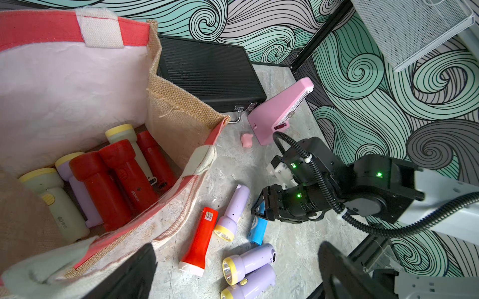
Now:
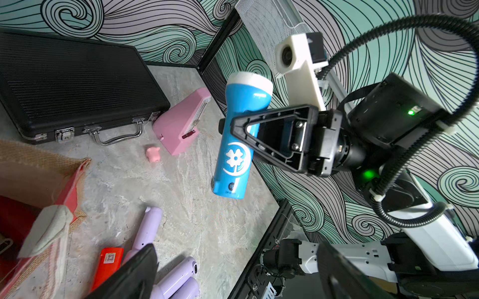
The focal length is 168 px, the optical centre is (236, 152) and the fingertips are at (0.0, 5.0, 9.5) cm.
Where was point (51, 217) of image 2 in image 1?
[205, 152]
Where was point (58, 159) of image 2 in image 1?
[210, 112]
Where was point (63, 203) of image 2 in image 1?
[213, 144]
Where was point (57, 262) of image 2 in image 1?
[196, 193]
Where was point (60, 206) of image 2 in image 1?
[211, 145]
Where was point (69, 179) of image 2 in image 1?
[211, 131]
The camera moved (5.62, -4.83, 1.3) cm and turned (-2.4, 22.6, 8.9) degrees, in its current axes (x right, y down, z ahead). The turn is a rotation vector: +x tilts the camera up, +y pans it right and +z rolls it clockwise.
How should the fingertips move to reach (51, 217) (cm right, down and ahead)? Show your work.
Match in image 1: (205, 152)
Lens distortion: small
With the camera's turn undone = (205, 152) rotated by (2.4, -22.6, -8.9) degrees = (127, 156)
Disparity in x = 127 - 51 = 76 px
Pixels from centre = 127 - 236 = -109 px
Depth = (focal length * move right - pixels from centre * move ahead) / disparity = (168 * 5.62 - (-109) * 1.3) / 76 = (944.16 - (-141.7)) / 76 = 1085.86 / 76 = 14.3 cm
Right of the camera ~ -15.8 cm
Down from the camera ~ 5.2 cm
From the fingertips = (right, down, depth) - fingertips = (-15.8, 5.2, 14.3) - (0.0, 5.0, 9.5) = (-15.8, 0.2, 4.8) cm
Between the fingers? no
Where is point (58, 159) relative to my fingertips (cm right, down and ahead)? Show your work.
Match in image 1: (210, 112)
Lens distortion: small
With the camera's turn undone = (210, 112) rotated by (2.4, -22.6, -8.9) degrees = (125, 108)
Disparity in x = 125 - 58 = 67 px
Pixels from centre = 125 - 236 = -111 px
Depth = (focal length * move right - pixels from centre * move ahead) / disparity = (168 * 5.62 - (-111) * 1.3) / 67 = (944.16 - (-144.3)) / 67 = 1088.46 / 67 = 16.2 cm
Right of the camera ~ -17.3 cm
Down from the camera ~ 0.6 cm
From the fingertips = (right, down, depth) - fingertips = (-17.3, 0.6, 16.2) - (0.0, 5.0, 9.5) = (-17.3, -4.4, 6.7) cm
Between the fingers? no
